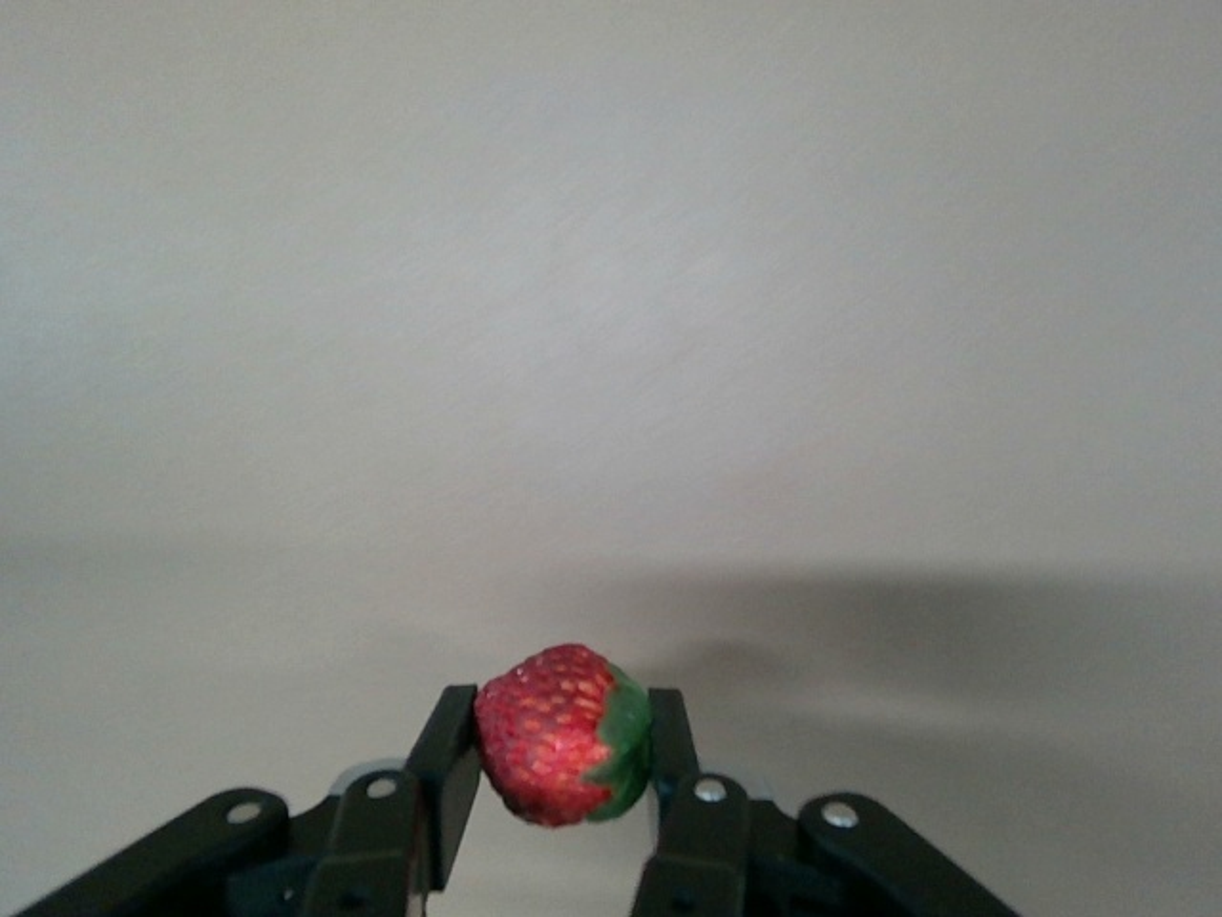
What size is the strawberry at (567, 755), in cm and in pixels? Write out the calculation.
Actual span: about 3.0 cm
Opposite edges: (553, 645), (576, 822)
Apparent span = sqrt((576 - 553)^2 + (822 - 645)^2) = 178 px
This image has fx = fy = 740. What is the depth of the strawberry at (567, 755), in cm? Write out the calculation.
Depth = focal length * actual span / apparent span = 740 * 3.0 / 178 = 12.5 cm
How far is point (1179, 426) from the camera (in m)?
0.19
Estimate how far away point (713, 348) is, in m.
0.21
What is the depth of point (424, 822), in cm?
11.9
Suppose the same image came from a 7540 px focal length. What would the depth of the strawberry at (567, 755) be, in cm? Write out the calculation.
Depth = focal length * actual span / apparent span = 7540 * 3.0 / 178 = 127.1 cm
